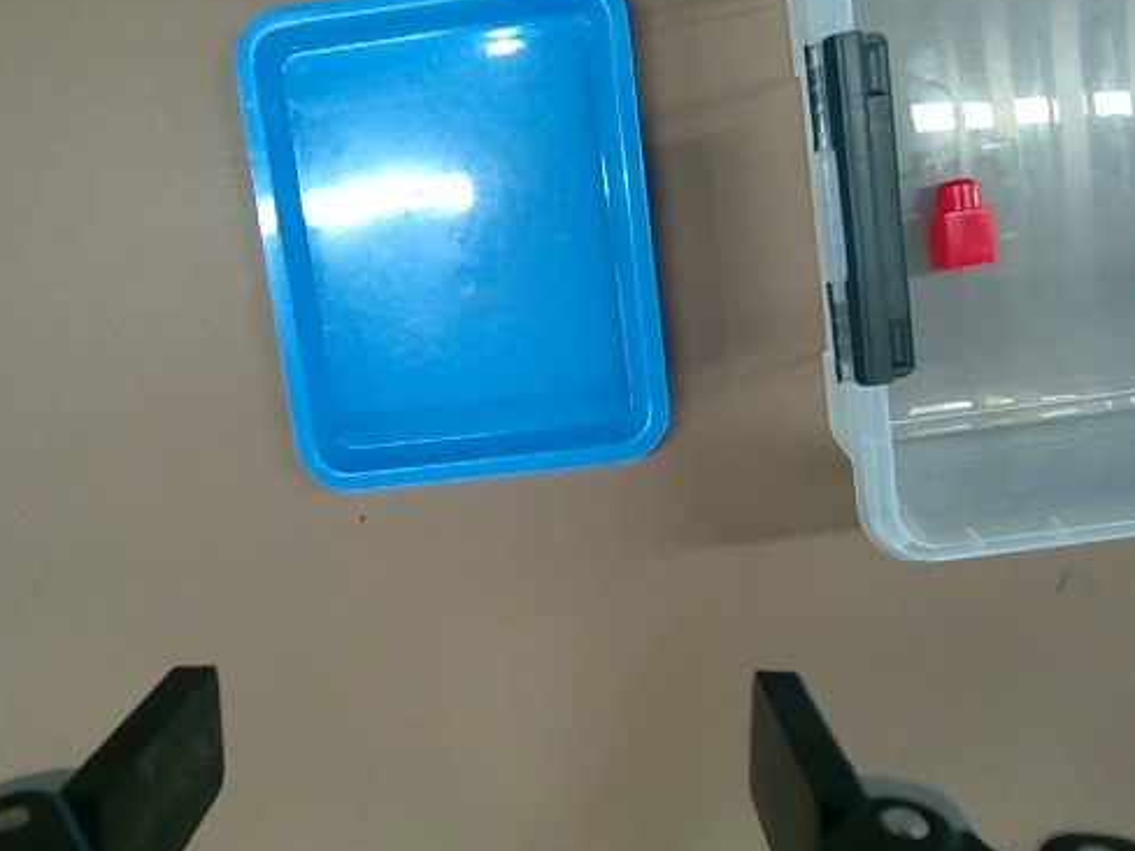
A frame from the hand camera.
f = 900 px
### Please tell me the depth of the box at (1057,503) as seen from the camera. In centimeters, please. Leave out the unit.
52.4

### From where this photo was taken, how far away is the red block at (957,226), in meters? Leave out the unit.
0.587

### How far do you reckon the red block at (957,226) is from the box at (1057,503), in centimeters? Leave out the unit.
18.7

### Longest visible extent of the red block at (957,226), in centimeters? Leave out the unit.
5.8

